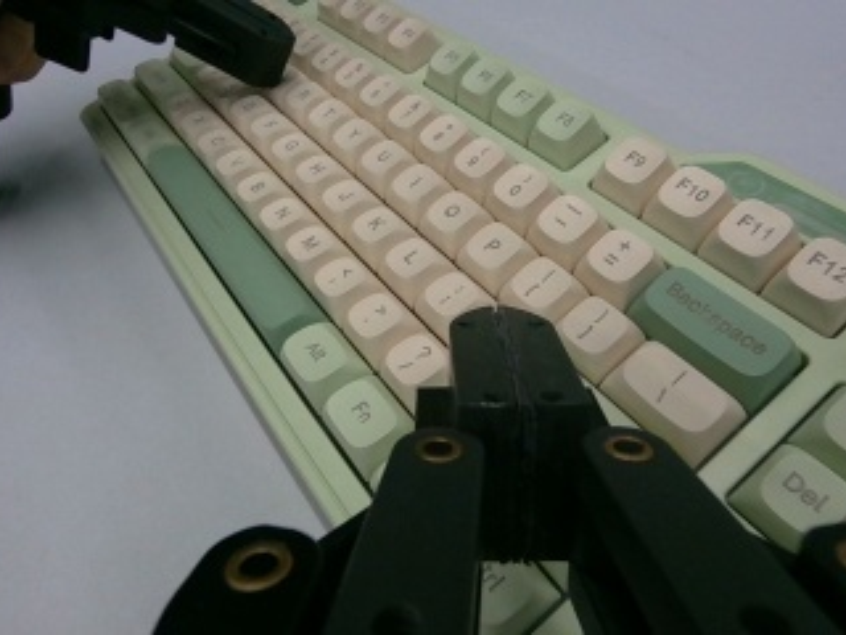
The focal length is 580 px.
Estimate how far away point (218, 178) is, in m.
0.208
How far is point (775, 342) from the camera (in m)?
0.124
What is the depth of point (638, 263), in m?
0.144
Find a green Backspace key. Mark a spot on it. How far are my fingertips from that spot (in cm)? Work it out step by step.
Where the fingertips would meet: at (491, 350), depth ~ 11.2 cm
Green Backspace key: at (717, 334), depth ~ 12.9 cm
Ahead = object depth - fingertip depth = 12.9 - 11.2 = 1.7 cm
Right of the fingertips ~ 5.2 cm
Down from the fingertips ~ -0.3 cm
Straight-line distance = sqrt(ahead**2 + right**2 + down**2) = sqrt(1.7**2 + 5.2**2 + (-0.3)**2) = 5.5 cm
